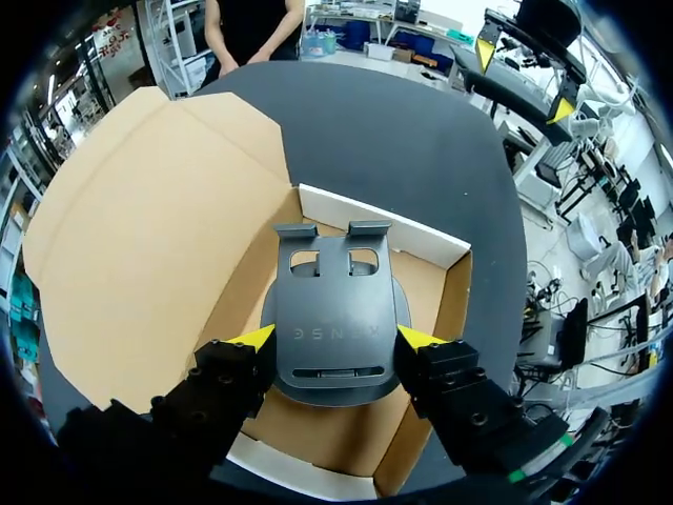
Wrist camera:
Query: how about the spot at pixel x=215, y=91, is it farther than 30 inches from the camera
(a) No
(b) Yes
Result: a
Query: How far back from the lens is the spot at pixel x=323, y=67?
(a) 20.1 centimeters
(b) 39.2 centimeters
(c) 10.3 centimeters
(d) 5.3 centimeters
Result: b
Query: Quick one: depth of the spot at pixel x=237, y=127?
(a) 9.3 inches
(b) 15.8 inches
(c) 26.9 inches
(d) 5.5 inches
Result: d
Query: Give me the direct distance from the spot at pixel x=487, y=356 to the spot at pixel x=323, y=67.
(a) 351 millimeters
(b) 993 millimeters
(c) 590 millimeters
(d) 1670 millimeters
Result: c
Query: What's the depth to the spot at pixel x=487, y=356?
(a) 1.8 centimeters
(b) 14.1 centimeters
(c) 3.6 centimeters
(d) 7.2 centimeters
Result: b
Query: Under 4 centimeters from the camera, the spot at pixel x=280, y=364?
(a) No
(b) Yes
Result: a
